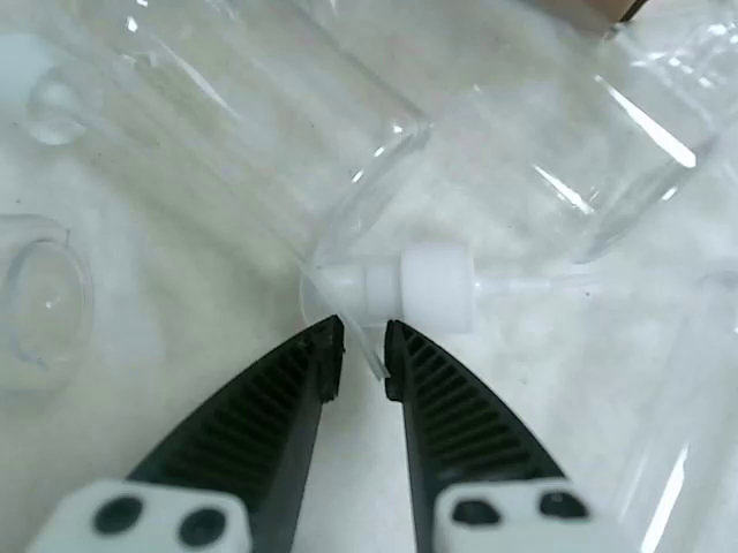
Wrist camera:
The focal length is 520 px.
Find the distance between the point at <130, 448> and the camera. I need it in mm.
146 mm.

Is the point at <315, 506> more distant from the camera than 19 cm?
No.

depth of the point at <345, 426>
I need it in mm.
148 mm.

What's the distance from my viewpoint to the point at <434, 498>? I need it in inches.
3.2 in.

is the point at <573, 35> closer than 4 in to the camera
No.

